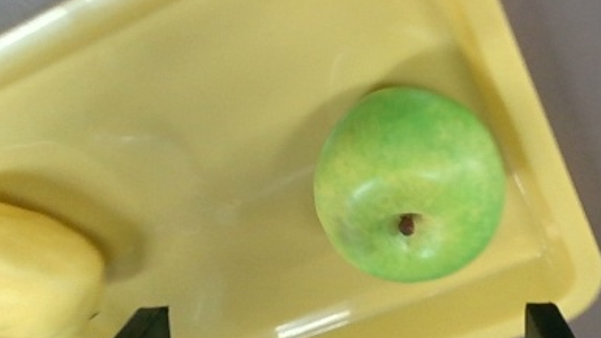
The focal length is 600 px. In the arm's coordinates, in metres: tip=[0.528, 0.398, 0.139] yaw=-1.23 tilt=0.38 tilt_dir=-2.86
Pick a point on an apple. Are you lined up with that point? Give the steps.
Apple: pixel (410, 181)
Spot straight below the gripper: (363, 149)
Error right in the picture ~ 0.018 m
Error up in the picture ~ -0.007 m
Picture right, in the arm's axes = (cos(yaw), sin(yaw)) = (cos(-1.23), sin(-1.23)) = (0.334, -0.942)
Picture up, in the arm's axes = (-sin(yaw), cos(yaw)) = (0.942, 0.334)
Move = error right * picture right + error up * picture up = 0.018 * (0.334, -0.942) + (-0.007) * (0.942, 0.334) = (-0.001, -0.019) m
Target = tip + move = (0.528, 0.398) + (-0.001, -0.019) = (0.527, 0.379) m
Length of the move = sqrt((-0.001)**2 + (-0.019)**2) = 0.019 m
Lined up (within 0.02 m)? 0.019 < 0.02, so yes
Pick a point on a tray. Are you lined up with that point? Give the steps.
Tray: pixel (276, 33)
Spot straight below the gripper: (363, 149)
Error right in the picture ~ -0.042 m
Error up in the picture ~ 0.026 m
Picture right, in the arm's axes = (cos(yaw), sin(yaw)) = (cos(-1.23), sin(-1.23)) = (0.334, -0.942)
Picture up, in the arm's axes = (-sin(yaw), cos(yaw)) = (0.942, 0.334)
Move = error right * picture right + error up * picture up = -0.042 * (0.334, -0.942) + 0.026 * (0.942, 0.334) = (0.010, 0.048) m
Target = tip + move = (0.528, 0.398) + (0.010, 0.048) = (0.538, 0.446) m
Length of the move = sqrt(0.010**2 + 0.048**2) = 0.049 m
Lined up (within 0.02 m)? 0.049 >= 0.02, so no
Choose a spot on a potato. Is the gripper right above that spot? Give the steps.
Potato: pixel (5, 270)
Spot straight below the gripper: (363, 149)
Error right in the picture ~ -0.175 m
Error up in the picture ~ -0.078 m
Picture right, in the arm's axes = (cos(yaw), sin(yaw)) = (cos(-1.23), sin(-1.23)) = (0.334, -0.942)
Picture up, in the arm's axes = (-sin(yaw), cos(yaw)) = (0.942, 0.334)
Move = error right * picture right + error up * picture up = -0.175 * (0.334, -0.942) + (-0.078) * (0.942, 0.334) = (-0.132, 0.139) m
Target = tip + move = (0.528, 0.398) + (-0.132, 0.139) = (0.396, 0.537) m
Length of the move = sqrt((-0.132)**2 + 0.139**2) = 0.192 m
Lined up (within 0.02 m)? 0.192 >= 0.02, so no
